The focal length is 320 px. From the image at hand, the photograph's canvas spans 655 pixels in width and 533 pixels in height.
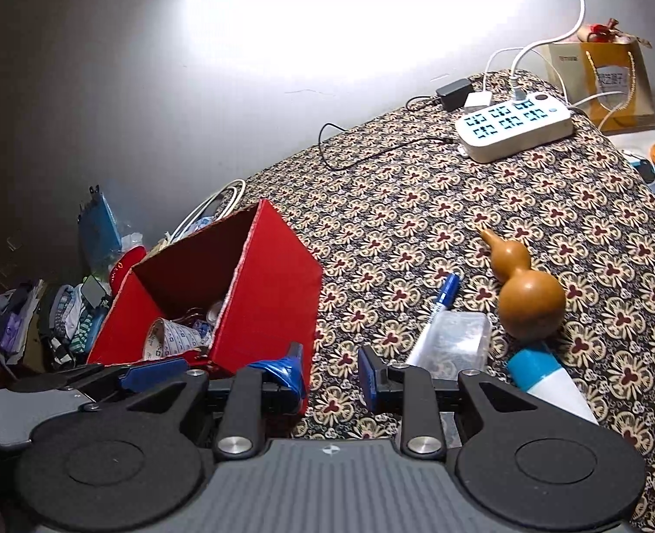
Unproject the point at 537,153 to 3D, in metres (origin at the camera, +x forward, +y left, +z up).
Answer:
(0.327, -0.263, 0.143)

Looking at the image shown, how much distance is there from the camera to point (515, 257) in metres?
0.242

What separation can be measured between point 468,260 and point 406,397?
0.262m

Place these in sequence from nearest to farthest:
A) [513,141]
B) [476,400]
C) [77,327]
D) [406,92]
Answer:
1. [476,400]
2. [513,141]
3. [406,92]
4. [77,327]

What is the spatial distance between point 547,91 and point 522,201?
268mm

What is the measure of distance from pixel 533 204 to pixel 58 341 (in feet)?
3.606

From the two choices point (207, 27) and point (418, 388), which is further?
point (207, 27)

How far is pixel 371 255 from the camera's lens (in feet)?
1.255

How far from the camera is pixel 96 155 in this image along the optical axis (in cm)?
72.7

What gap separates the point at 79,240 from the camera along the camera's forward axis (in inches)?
38.94

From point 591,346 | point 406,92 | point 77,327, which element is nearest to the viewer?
point 591,346

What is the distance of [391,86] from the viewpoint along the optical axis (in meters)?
0.573

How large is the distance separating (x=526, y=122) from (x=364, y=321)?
329 millimetres

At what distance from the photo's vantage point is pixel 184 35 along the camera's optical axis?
0.508m

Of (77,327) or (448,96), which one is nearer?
(448,96)

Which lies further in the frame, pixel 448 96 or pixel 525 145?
pixel 448 96

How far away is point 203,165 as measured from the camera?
754 mm

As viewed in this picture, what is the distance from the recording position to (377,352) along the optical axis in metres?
0.297

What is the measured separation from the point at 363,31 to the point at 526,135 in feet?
1.228

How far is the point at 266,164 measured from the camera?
29.19 inches

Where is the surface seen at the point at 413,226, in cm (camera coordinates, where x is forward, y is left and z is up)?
(37.4, -10.2, 4.8)

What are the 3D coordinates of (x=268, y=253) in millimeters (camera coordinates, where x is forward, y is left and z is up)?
(313, 57, 13)

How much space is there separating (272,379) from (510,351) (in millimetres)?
214
